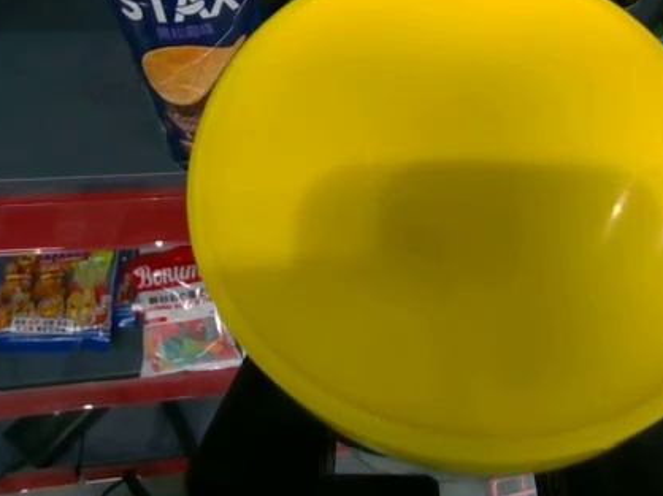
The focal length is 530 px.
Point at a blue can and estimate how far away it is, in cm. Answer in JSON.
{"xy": [186, 5], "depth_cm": 22.2}
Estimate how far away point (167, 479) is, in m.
1.038
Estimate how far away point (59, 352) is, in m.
0.683
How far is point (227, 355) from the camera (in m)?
0.701
